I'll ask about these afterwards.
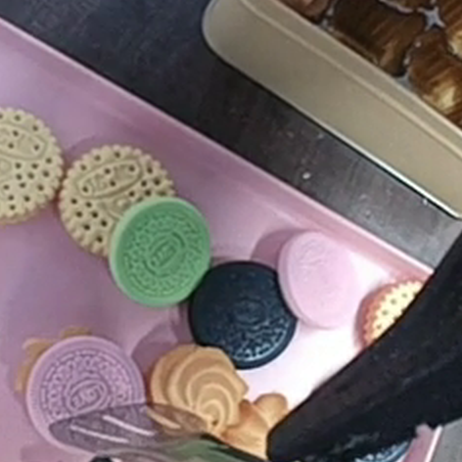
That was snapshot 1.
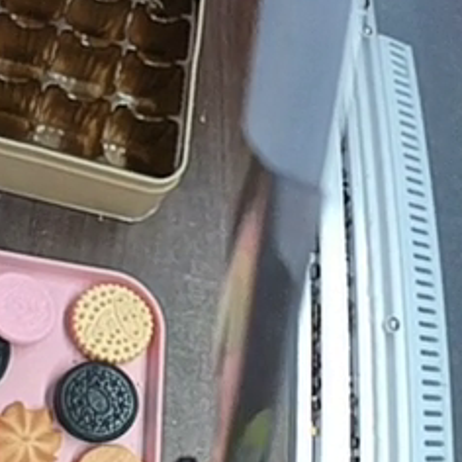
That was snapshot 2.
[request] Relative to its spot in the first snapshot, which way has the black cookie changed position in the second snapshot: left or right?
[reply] left
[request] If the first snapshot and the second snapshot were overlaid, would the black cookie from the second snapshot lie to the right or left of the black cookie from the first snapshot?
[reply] left
